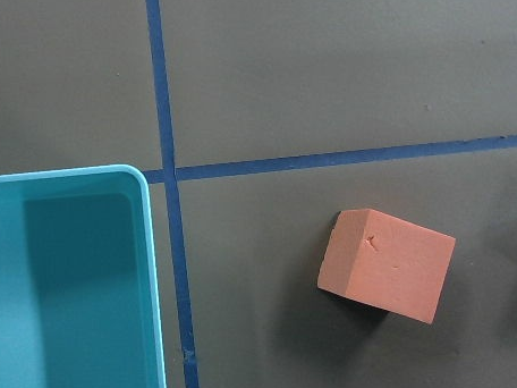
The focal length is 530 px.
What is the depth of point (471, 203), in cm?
41.5
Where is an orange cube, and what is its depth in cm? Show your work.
Pixel: (384, 261)
Opposite edges: (373, 306), (399, 219)
Span in pixels = √((399 − 373)² + (306 − 219)²) = 91 px
Physical span ≈ 6.0 cm
Distance = focal length × physical span / span in pixels = 530 × 6.0 / 91 = 34.9 cm
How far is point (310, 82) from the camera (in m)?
0.408
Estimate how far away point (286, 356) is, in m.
0.399
